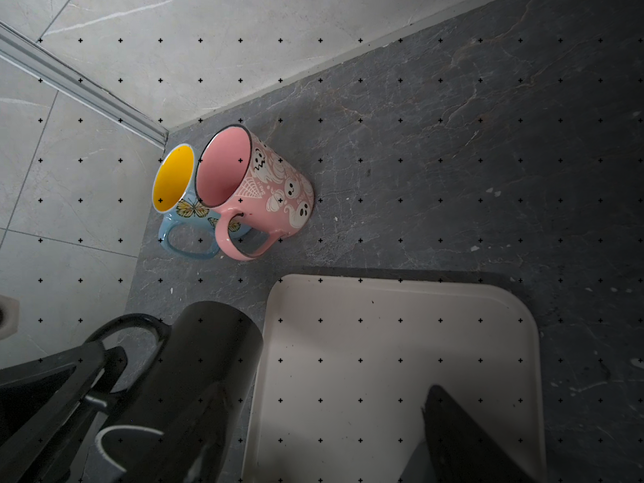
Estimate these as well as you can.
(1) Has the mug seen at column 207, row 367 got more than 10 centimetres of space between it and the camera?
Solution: yep
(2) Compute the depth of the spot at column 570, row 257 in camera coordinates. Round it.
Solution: 21 centimetres
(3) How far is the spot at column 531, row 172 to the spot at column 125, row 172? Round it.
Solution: 75 centimetres
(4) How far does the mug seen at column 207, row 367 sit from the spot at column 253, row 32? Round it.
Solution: 44 centimetres
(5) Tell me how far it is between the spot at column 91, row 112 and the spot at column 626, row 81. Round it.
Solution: 83 centimetres
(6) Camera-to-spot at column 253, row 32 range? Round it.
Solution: 41 centimetres
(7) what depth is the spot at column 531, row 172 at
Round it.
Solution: 24 centimetres
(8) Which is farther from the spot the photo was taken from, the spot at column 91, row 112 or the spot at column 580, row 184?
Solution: the spot at column 91, row 112
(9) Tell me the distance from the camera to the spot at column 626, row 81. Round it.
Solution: 22 centimetres
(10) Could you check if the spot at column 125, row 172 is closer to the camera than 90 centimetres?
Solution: yep
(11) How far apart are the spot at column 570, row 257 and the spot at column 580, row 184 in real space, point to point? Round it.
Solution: 6 centimetres
